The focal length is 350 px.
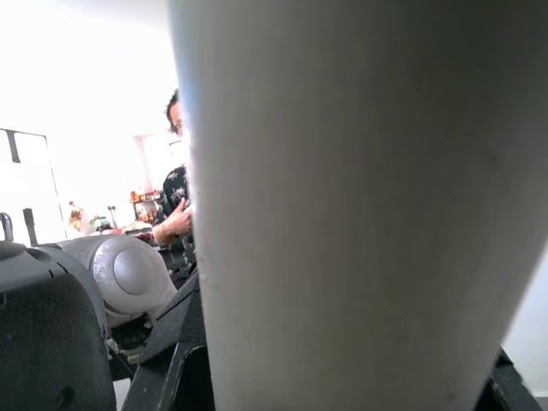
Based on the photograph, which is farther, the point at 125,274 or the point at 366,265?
the point at 125,274

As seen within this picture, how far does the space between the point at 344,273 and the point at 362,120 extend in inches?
0.90

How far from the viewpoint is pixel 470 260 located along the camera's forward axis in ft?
0.173

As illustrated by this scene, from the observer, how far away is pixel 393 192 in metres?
0.050

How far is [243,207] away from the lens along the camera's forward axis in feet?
0.181

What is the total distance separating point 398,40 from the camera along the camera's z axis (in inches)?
1.87

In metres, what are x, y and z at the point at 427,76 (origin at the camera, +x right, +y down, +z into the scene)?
(0.021, -0.018, 0.048)

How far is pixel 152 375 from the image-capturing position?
0.064 metres

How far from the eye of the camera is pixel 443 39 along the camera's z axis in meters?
0.047

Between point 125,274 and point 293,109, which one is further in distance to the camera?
point 125,274

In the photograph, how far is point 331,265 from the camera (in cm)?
5.3

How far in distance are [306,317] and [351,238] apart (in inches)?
0.59

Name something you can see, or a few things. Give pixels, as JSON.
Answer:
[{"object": "person", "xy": [175, 206]}]

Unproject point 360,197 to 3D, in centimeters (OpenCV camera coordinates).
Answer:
(1.3, -0.1, 5.0)

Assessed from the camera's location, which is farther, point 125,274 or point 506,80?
point 125,274

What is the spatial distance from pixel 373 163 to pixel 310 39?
20 mm

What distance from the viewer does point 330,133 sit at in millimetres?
50
